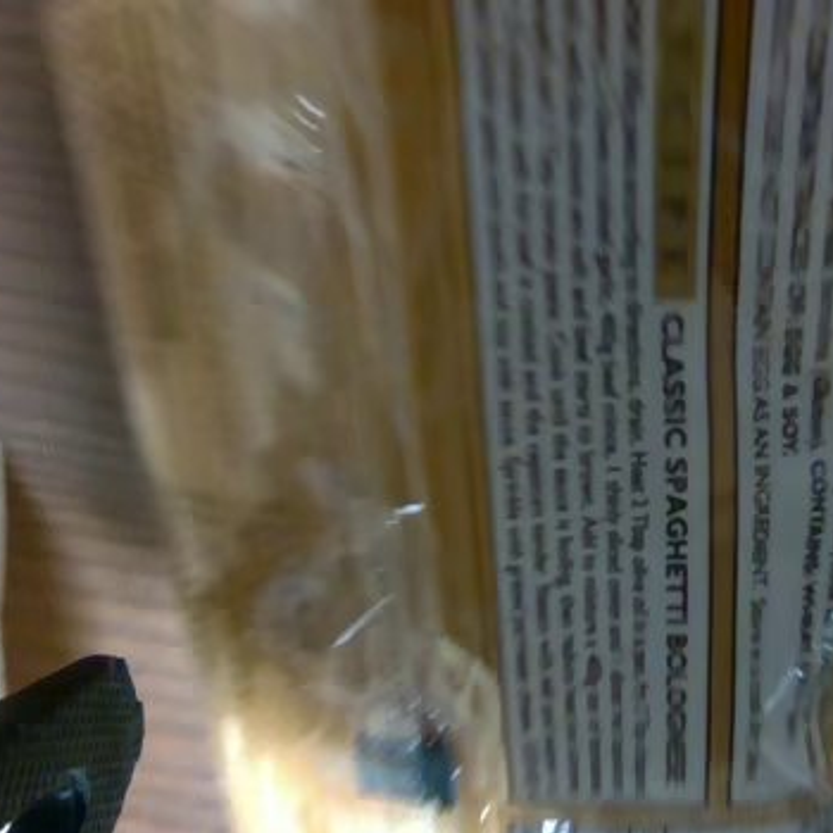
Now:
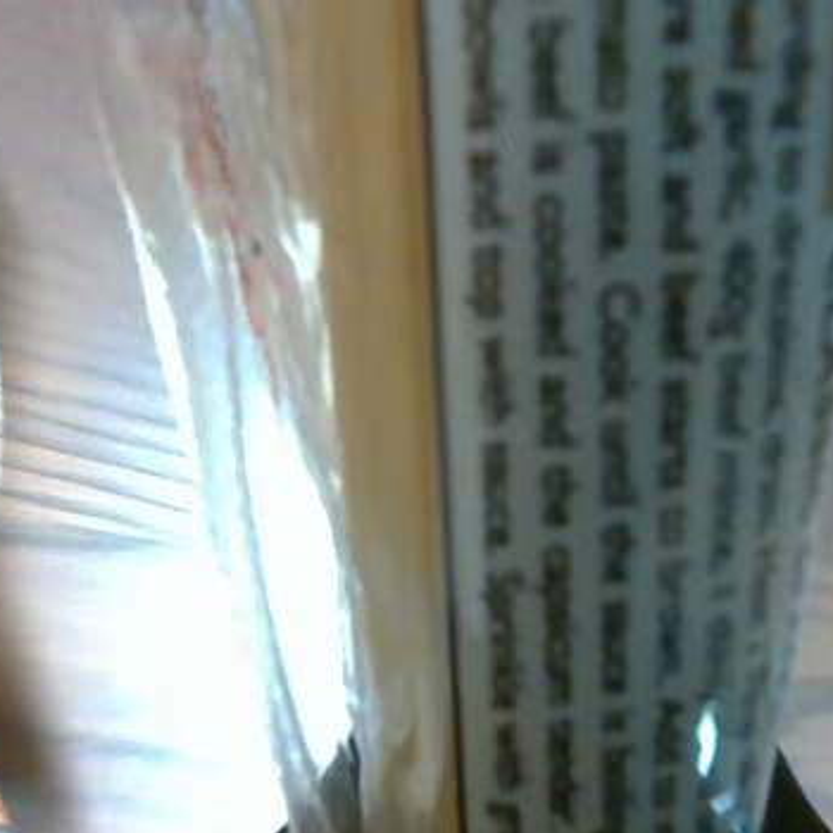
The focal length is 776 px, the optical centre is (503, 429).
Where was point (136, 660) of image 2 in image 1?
out of view
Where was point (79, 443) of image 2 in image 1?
[166, 805]
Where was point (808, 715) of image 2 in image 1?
out of view
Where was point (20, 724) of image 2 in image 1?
out of view
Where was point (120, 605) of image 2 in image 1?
out of view
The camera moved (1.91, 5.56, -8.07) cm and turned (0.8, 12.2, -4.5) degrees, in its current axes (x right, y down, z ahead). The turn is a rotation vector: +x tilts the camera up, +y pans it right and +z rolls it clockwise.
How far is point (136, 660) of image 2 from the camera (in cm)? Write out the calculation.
In image 1: out of view, so can't triangulate
Depth by eye ≈ 21.3 cm
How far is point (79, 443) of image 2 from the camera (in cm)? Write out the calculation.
In image 1: (166, 805)
Lens distortion: small
Without the rotation = (166, 805) rotated by (-0.8, -12.2, 4.5) degrees = (-93, 832)
Parallax in y = 832 − 443 = 389 px
Pixels from centre = 832 − 429 = 403 px
Depth = (focal length × move down − pixels from centre × move ahead) / parallax = (776 × 5.56 − 403 × (-8.07)) / 389 = (4314.56 − (-3252.21)) / 389 = 7566.77 / 389 = 19.5 cm
